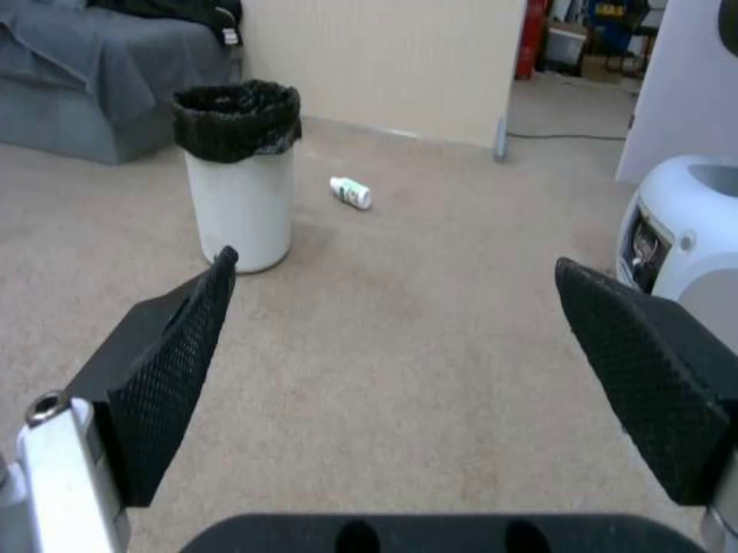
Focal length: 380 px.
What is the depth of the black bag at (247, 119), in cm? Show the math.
True span ≈ 22.8 cm
Endpoints: (174, 130), (299, 113)
Span in pixels = √((299 - 174)² + (130 - 113)²) = 126 px
Distance = focal length × true span / span in pixels = 380 × 22.8 / 126 = 68.8 cm
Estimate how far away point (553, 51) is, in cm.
379.4
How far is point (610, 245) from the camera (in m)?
1.03
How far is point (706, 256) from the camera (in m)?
0.59
